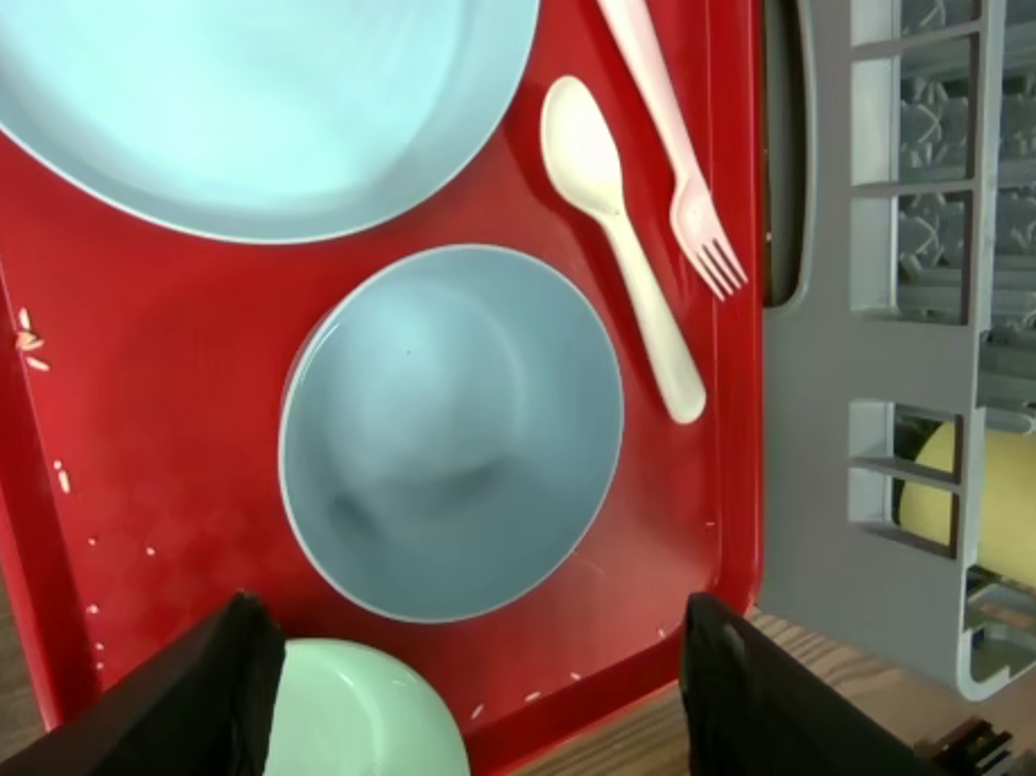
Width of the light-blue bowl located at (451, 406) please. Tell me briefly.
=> Something like 11.5 centimeters.
